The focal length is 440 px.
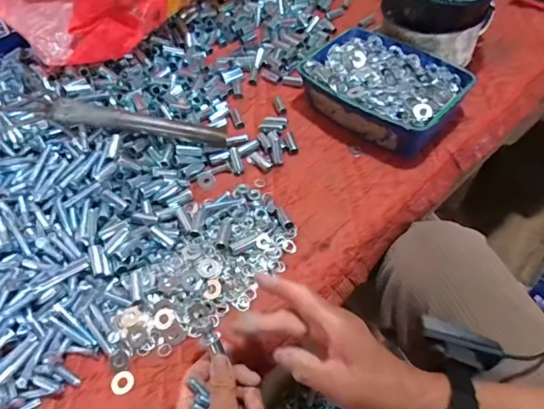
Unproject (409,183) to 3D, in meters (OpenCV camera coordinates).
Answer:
(0.170, -0.026, 0.539)

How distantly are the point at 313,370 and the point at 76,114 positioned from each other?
0.415 m

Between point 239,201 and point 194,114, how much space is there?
0.167m

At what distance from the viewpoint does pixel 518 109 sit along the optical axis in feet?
2.091

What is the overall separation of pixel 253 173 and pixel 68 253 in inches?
9.44

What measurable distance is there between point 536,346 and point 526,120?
0.539 meters

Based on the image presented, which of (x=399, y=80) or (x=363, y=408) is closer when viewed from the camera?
(x=363, y=408)

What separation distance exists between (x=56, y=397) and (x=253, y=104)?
0.445 meters

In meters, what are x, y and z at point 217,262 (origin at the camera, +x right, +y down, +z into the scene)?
(-0.059, 0.063, 0.475)

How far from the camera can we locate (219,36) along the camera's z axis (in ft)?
2.424

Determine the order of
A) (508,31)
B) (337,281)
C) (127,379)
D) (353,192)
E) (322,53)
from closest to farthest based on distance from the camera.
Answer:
(127,379)
(337,281)
(353,192)
(322,53)
(508,31)

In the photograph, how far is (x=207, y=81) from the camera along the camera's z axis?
2.203 feet

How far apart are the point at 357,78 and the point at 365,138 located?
0.082 m

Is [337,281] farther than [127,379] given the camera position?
Yes

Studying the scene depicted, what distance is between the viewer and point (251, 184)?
1.834ft

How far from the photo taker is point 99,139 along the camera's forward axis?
1.833 feet

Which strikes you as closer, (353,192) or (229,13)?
(353,192)

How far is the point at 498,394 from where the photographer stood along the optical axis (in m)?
0.347

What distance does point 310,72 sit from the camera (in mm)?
582

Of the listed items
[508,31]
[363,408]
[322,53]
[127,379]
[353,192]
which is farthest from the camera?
[508,31]

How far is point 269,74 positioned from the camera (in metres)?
0.679

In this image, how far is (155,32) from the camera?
0.709 metres

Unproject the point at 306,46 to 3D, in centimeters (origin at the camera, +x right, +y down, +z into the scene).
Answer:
(5.6, -25.5, 70.5)
